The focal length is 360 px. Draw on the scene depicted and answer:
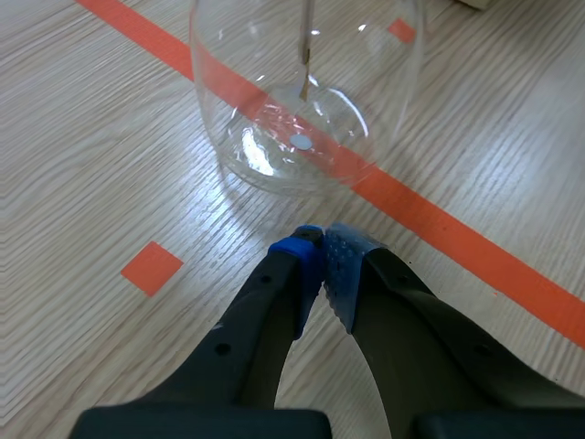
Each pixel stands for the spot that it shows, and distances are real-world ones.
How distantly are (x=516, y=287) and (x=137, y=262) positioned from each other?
0.558ft

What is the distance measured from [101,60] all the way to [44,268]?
13.3cm

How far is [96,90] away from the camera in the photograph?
0.206m

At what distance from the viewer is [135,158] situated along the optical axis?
18.5 cm

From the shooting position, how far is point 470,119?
201 mm

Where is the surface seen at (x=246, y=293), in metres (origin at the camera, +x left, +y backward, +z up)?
(0.012, -0.088, -0.016)

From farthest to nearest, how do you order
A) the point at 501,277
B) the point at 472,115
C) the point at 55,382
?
1. the point at 472,115
2. the point at 501,277
3. the point at 55,382

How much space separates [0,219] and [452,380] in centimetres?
20.1

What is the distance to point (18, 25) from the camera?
9.02 inches

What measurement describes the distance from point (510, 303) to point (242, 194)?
13.2cm

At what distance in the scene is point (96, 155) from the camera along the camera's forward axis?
7.31 inches

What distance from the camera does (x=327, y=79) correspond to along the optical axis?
0.213 m

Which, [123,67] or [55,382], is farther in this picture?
[123,67]

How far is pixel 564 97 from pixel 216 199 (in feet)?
0.691

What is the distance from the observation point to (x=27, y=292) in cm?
15.4

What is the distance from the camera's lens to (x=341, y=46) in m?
0.226

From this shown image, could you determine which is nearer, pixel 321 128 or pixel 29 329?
pixel 29 329

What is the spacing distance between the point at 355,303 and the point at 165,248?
0.320ft

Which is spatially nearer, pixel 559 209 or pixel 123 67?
pixel 559 209

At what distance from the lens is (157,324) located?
0.491ft

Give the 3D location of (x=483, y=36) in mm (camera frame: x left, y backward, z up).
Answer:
(-124, -233, 125)

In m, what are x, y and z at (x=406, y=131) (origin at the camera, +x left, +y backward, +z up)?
(-0.061, -0.197, 0.053)

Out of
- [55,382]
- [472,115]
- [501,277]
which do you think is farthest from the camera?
[472,115]
